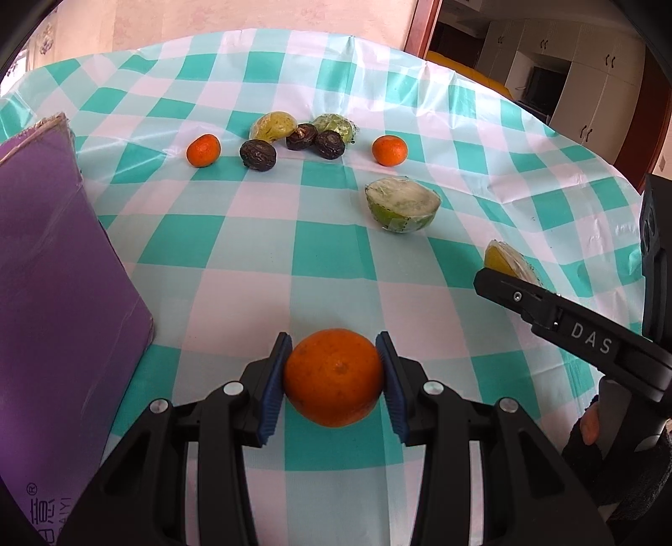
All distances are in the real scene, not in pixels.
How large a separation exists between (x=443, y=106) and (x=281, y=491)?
502 mm

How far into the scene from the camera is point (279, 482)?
0.283ft

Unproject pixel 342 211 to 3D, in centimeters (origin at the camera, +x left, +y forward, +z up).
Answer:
(-0.7, 22.1, 5.7)

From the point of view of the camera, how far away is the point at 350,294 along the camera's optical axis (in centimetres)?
16.4

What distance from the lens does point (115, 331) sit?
0.084 meters

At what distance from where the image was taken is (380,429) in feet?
0.364

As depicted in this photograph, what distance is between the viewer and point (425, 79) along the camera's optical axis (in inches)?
12.56

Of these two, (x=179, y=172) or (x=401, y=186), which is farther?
(x=179, y=172)

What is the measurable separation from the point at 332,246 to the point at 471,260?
129mm

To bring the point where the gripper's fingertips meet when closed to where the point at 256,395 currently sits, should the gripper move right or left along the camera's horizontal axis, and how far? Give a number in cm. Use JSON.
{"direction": "left", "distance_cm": 2.5}

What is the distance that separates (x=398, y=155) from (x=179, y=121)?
0.280m

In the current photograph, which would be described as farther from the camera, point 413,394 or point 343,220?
point 343,220

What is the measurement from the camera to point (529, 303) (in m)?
0.105

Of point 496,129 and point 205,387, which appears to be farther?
point 496,129

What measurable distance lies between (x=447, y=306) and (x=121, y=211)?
0.292 m

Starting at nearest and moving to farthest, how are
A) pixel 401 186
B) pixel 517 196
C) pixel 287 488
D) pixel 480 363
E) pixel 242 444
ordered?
pixel 242 444, pixel 287 488, pixel 480 363, pixel 401 186, pixel 517 196

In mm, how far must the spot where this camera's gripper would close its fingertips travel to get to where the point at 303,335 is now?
19

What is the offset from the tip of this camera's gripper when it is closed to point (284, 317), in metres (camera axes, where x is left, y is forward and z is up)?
(0.028, 0.014, 0.011)

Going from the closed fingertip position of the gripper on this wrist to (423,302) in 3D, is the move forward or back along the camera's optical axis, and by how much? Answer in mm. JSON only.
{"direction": "forward", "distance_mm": 39}

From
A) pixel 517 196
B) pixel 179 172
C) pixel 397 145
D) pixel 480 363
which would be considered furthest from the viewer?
pixel 517 196

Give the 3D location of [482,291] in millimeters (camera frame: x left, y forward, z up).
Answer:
(-93, 144, -9)

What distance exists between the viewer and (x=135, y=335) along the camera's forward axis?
10.0 centimetres

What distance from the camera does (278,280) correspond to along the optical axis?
0.160 m

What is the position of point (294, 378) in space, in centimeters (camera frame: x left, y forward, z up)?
(1.5, 9.3, -3.9)

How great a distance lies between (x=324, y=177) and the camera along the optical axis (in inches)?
10.17

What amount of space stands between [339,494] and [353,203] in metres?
0.222

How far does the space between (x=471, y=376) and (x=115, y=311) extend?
19.6 cm
